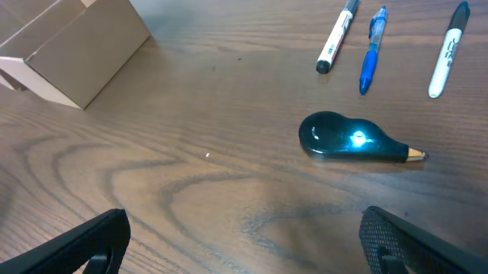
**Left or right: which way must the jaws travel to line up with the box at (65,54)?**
left

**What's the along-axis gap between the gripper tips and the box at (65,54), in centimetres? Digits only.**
29.2

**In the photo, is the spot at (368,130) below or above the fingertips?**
above

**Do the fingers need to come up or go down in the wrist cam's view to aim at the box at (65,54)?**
up

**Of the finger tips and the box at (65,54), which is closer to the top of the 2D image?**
the box at (65,54)

